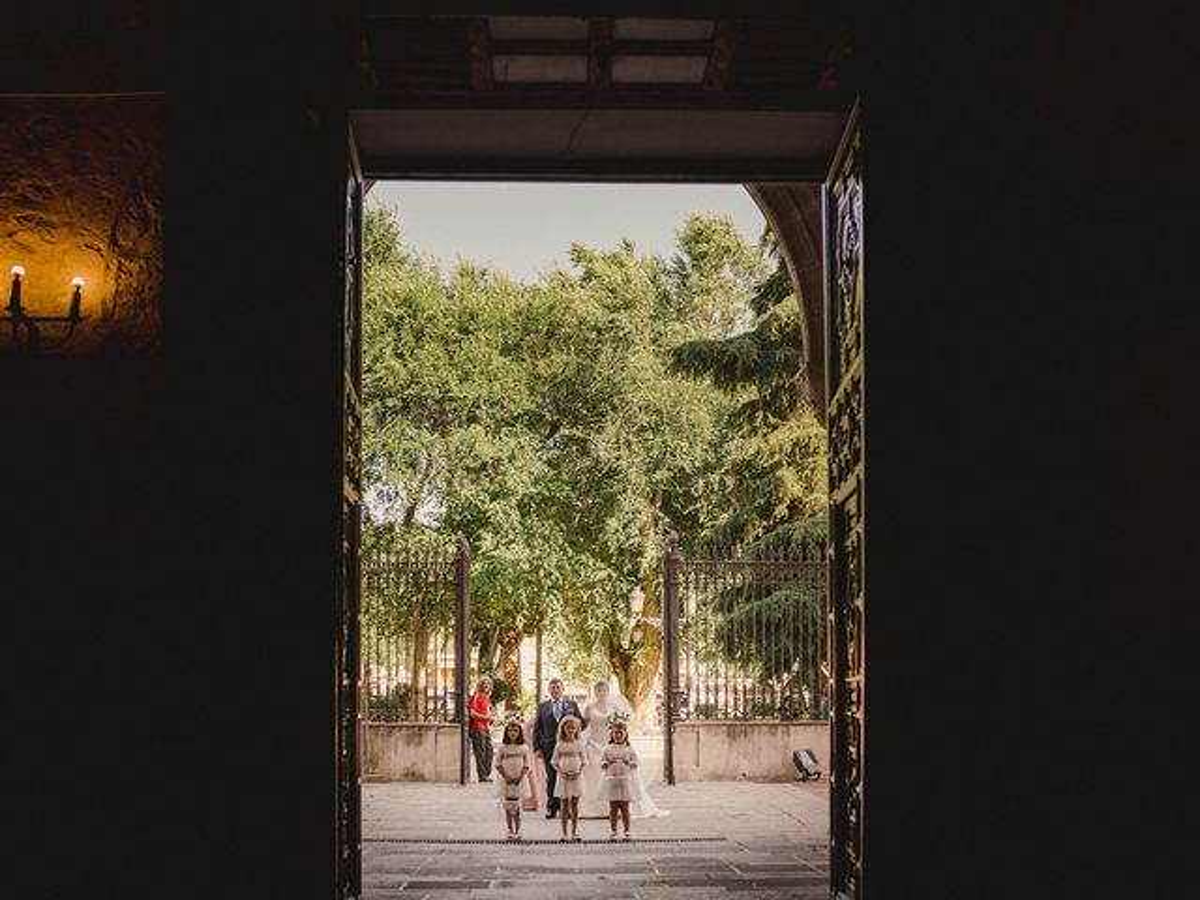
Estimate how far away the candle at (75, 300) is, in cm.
605.7
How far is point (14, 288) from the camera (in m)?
6.027
